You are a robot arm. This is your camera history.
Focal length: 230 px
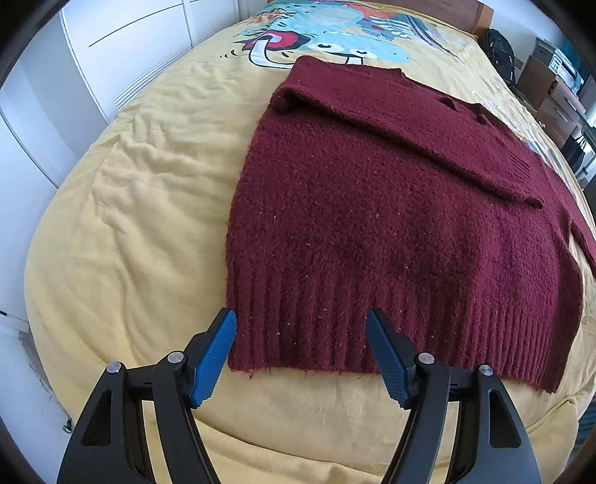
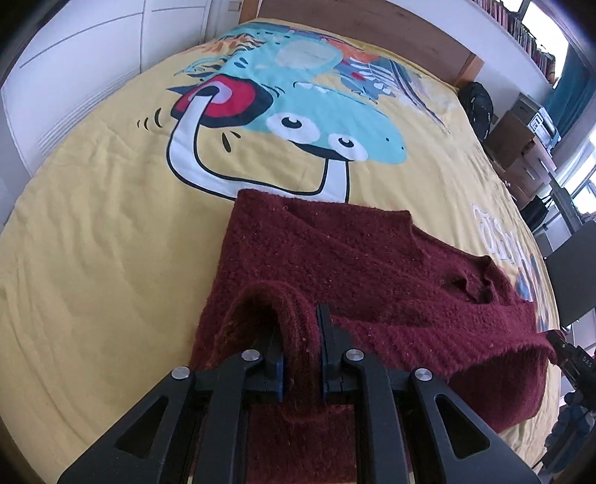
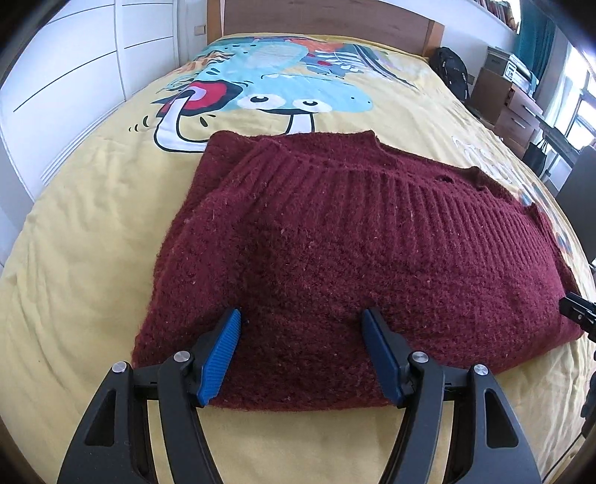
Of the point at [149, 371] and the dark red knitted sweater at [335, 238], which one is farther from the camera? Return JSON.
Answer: {"result": "dark red knitted sweater at [335, 238]"}
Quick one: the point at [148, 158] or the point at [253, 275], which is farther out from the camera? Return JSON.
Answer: {"result": "point at [148, 158]"}
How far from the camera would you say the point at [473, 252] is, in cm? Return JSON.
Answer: {"result_cm": 14}
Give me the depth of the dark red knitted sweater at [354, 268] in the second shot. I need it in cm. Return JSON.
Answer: {"result_cm": 18}
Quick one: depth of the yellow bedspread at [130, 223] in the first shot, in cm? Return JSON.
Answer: {"result_cm": 20}
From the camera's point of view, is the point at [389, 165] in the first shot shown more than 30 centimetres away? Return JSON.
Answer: {"result": false}
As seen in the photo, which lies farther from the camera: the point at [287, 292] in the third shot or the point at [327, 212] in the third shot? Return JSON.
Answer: {"result": "point at [327, 212] in the third shot"}
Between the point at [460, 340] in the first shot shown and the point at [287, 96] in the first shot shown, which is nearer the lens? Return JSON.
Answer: {"result": "point at [460, 340] in the first shot shown"}
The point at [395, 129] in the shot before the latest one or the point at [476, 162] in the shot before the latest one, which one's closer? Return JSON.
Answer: {"result": "point at [395, 129] in the shot before the latest one"}
